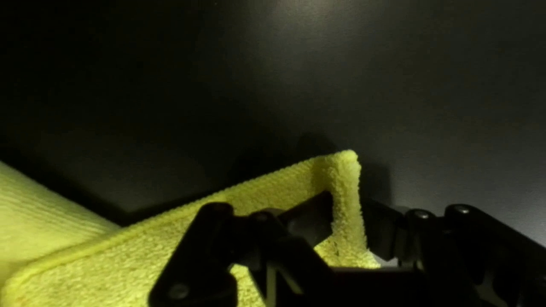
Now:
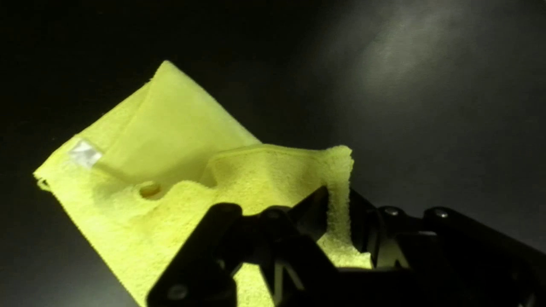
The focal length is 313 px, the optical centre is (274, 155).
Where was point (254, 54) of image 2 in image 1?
[55, 52]
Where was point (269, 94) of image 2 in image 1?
[105, 126]
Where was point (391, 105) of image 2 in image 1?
[325, 111]
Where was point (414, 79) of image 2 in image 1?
[356, 62]
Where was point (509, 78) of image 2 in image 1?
[500, 38]
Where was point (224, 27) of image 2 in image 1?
out of view
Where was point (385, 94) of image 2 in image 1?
[312, 94]
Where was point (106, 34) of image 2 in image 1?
out of view
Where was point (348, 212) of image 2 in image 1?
on the gripper
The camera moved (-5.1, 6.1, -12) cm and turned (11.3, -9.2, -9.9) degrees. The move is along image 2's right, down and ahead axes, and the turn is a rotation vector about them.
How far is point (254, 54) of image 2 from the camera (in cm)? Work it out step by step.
Match in image 1: (55, 52)
Lens distortion: small
Without the rotation = (55, 52) rotated by (-11.3, 9.2, 9.9) degrees = (144, 96)
Shift in x = 144 - 254 = -110 px
Pixels from centre = 144 - 274 = -130 px
Depth = (focal length * move right - pixels from centre * move ahead) / shift = (313 * (-5.1) - (-130) * (-12)) / (-110) = (-1596.3 - 1560) / (-110) = -3156.3 / (-110) = 28.7 cm
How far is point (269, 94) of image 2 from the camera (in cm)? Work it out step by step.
Match in image 1: (105, 126)
Lens distortion: small
Without the rotation = (105, 126) rotated by (-11.3, 9.2, 9.9) degrees = (168, 165)
Shift in x = 168 - 269 = -101 px
Pixels from centre = 168 - 274 = -106 px
Depth = (focal length * move right - pixels from centre * move ahead) / shift = (313 * (-5.1) - (-106) * (-12)) / (-101) = (-1596.3 - 1272) / (-101) = -2868.3 / (-101) = 28.4 cm
